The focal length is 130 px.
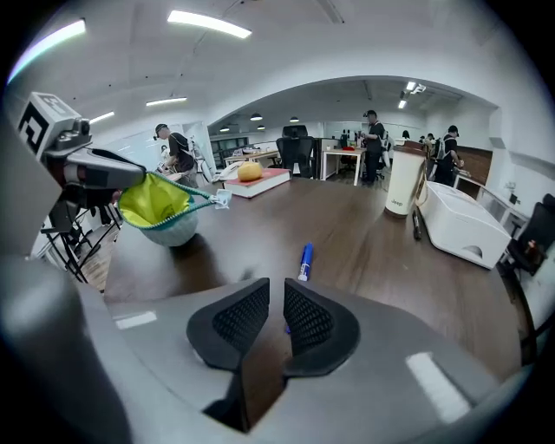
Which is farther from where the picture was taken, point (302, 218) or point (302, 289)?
point (302, 218)

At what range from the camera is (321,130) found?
4.780 meters

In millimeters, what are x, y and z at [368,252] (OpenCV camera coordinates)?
(160, 62, 195)

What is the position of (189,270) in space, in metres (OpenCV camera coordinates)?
(-0.153, 0.094, 0.194)

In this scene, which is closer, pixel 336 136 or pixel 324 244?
pixel 324 244

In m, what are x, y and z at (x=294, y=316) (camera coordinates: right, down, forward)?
(0.013, 0.077, 0.085)

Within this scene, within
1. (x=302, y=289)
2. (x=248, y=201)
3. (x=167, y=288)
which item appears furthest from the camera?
(x=248, y=201)

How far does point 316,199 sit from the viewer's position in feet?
1.320

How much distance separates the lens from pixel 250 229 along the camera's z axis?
0.291 m

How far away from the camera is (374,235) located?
22.9 centimetres

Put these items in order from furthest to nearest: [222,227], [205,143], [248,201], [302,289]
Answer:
[205,143]
[248,201]
[222,227]
[302,289]

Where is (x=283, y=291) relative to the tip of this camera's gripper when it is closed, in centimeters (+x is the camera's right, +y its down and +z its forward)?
(1.5, 4.6, 5.2)

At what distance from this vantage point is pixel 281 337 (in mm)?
109

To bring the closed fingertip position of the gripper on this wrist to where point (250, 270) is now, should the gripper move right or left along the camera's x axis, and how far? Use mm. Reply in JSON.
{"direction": "left", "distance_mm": 35}

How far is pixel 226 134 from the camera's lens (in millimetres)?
4816

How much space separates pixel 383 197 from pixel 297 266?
1.350 feet

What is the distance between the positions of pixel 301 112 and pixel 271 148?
3.198 metres

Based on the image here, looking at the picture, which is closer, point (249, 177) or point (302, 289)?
point (302, 289)

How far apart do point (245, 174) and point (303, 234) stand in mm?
342

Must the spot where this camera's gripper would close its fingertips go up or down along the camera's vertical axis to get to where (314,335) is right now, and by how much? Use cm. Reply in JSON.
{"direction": "down", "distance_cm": 2.0}

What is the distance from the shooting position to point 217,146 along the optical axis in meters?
4.804

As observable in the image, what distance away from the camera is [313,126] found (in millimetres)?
4797

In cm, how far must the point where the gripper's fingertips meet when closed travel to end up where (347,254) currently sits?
15.6

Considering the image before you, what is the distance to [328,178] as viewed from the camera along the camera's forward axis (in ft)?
10.365

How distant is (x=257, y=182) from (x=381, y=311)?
0.470 metres

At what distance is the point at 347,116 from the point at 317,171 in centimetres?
379.9

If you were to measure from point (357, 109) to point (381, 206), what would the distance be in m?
5.939
